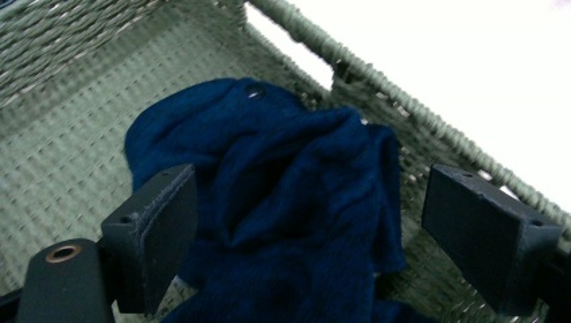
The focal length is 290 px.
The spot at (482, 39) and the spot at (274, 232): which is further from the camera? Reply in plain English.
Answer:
Comparing the spot at (482, 39) with the spot at (274, 232), the object at greater depth is the spot at (482, 39).
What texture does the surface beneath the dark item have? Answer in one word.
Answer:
Woven
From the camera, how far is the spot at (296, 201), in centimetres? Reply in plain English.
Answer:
The range from the camera to the spot at (296, 201) is 15.7 centimetres.
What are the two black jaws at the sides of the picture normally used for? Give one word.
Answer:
Gripping
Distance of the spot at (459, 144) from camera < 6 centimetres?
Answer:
Nope
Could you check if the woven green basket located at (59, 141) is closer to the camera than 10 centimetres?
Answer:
Nope
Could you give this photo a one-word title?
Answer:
Laundry
